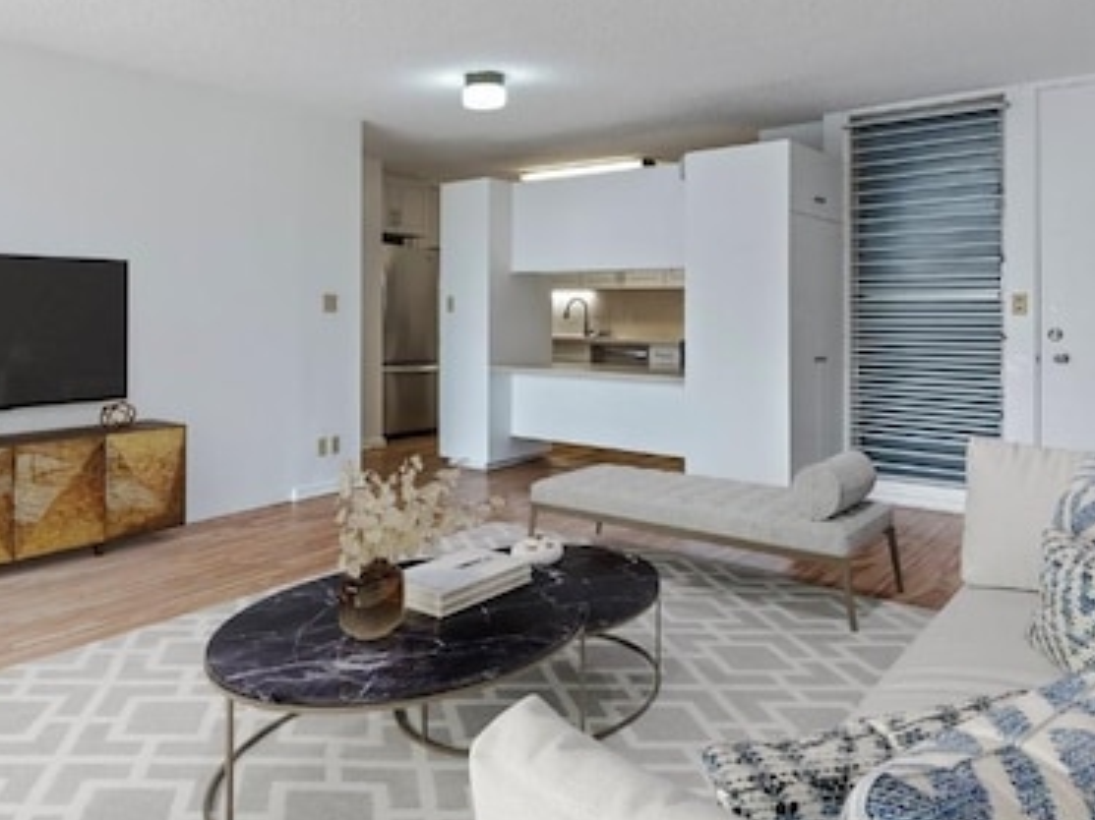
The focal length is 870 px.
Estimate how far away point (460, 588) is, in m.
2.520
